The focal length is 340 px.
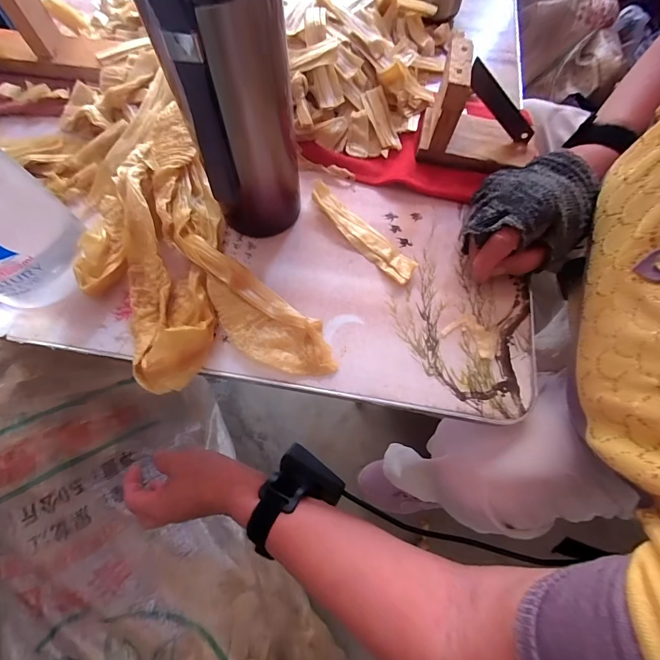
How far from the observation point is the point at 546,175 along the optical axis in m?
0.280

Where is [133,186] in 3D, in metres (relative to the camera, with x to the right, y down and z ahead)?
(-0.153, -0.112, 0.267)

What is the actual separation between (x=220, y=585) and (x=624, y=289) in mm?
559

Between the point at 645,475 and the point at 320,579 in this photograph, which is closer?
the point at 645,475

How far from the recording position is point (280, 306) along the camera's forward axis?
285 mm

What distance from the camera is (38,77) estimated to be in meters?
0.385

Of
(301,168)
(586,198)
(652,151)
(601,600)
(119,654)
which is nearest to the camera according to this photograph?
(601,600)

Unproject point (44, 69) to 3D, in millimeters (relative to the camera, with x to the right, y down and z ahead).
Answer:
(-314, -286, 376)

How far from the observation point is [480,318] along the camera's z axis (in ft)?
0.960

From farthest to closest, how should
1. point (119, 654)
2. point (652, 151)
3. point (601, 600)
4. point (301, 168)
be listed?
point (119, 654) → point (301, 168) → point (652, 151) → point (601, 600)

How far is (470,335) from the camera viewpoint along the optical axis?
28.5 cm

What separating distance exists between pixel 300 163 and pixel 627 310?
0.295 metres

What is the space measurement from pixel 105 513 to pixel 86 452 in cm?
8.8

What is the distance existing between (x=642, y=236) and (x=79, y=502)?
0.637 metres

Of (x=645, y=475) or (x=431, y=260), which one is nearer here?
(x=645, y=475)

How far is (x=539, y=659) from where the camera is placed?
16.8 centimetres

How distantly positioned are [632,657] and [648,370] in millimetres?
138

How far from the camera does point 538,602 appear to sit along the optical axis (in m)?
0.183

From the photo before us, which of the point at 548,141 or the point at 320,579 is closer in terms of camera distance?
the point at 320,579

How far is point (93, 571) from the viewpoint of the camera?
418 millimetres

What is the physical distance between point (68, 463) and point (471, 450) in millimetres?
507

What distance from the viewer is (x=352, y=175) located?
0.336m

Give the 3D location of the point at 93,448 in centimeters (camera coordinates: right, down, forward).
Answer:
(-33.7, 17.0, 48.8)
